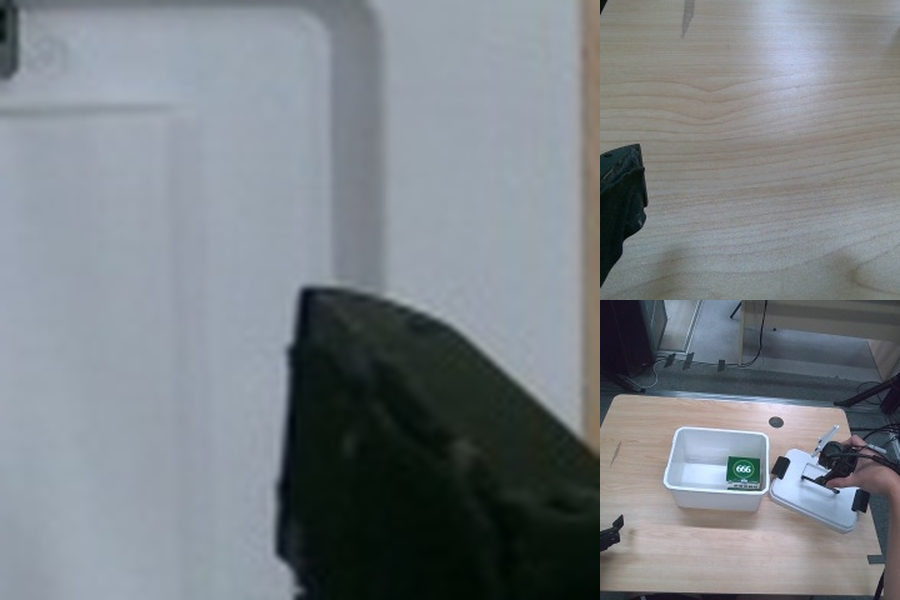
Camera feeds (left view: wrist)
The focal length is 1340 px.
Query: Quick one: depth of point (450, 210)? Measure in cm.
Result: The camera is 20.3 cm from point (450, 210).
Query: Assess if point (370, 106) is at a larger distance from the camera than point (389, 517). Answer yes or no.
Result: Yes.
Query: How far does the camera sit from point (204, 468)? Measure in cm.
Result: 19.3 cm from the camera.
